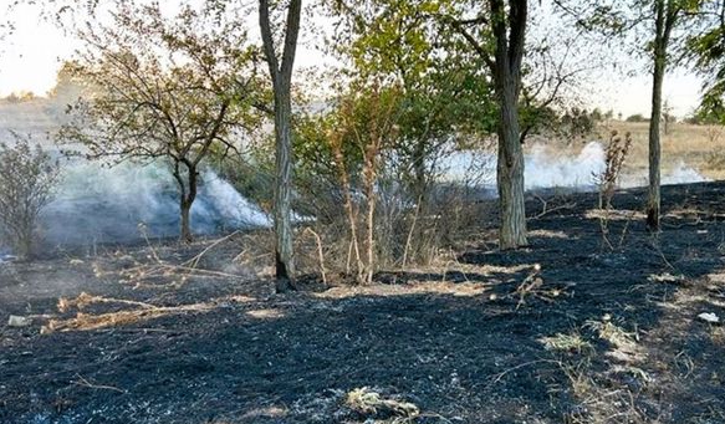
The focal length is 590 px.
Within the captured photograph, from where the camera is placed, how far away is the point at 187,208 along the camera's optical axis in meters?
11.4

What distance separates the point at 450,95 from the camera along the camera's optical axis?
24.3 ft

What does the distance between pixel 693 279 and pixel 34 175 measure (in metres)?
9.86

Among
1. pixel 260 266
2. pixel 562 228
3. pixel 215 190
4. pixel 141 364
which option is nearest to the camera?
pixel 141 364

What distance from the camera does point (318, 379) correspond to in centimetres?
262

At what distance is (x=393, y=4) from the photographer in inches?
263

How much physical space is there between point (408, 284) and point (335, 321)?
4.55 ft

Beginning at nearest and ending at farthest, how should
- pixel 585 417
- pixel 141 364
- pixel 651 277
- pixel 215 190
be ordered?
pixel 585 417 < pixel 141 364 < pixel 651 277 < pixel 215 190

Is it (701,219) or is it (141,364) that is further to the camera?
(701,219)

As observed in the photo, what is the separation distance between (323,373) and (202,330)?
1.09m

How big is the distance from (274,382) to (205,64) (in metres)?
8.52

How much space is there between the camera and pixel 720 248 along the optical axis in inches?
246

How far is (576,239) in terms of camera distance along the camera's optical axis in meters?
7.44

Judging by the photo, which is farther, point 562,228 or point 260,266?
point 562,228

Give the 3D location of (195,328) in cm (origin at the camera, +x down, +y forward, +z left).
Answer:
(69, 352, 99)

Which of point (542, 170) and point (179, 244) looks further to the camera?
point (542, 170)

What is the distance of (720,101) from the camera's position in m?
9.56

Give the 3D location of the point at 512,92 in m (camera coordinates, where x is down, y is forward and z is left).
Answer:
(-1.41, 6.91, -1.78)

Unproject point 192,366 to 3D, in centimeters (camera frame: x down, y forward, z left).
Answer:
(74, 283, 81)

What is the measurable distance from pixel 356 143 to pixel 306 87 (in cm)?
469

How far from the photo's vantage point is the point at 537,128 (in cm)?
1370

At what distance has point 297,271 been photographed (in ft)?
18.6

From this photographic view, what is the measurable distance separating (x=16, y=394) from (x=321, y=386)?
4.33ft
